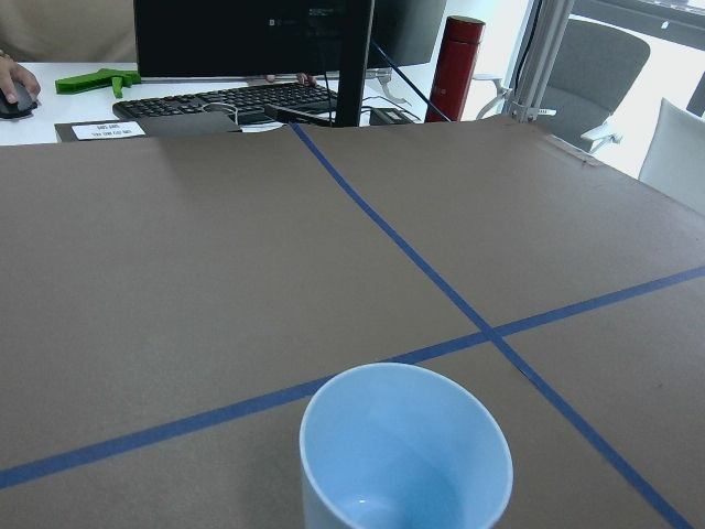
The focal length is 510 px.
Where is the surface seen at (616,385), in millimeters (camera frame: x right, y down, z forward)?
(179, 83, 345)

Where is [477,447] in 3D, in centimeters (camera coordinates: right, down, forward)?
(4.9, 7.2, 19.8)

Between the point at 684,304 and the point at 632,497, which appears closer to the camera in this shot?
the point at 632,497

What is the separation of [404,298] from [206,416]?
17.5cm

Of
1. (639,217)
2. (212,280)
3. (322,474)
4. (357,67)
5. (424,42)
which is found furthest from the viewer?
(424,42)

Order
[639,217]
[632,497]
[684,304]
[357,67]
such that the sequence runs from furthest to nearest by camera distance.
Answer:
[357,67] → [639,217] → [684,304] → [632,497]

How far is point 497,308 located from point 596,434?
0.394 ft

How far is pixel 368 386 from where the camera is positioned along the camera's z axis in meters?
0.213

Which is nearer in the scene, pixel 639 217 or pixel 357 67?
pixel 639 217

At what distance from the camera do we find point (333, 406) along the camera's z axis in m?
0.205

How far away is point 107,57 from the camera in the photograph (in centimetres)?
115.2

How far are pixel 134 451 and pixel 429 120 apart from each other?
2.490 feet

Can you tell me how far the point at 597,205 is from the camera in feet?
1.927

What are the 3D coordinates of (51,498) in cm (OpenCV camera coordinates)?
(-13.8, 10.8, 23.2)

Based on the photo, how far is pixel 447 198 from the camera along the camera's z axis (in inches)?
21.58

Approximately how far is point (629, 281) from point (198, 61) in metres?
0.576

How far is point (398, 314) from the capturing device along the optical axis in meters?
0.375

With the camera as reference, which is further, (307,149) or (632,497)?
(307,149)

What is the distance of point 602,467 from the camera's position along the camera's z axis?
288mm

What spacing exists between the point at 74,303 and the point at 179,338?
0.079m

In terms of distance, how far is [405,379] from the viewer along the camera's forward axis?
215mm

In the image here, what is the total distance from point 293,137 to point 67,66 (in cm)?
71.6

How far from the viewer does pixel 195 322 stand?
0.340m
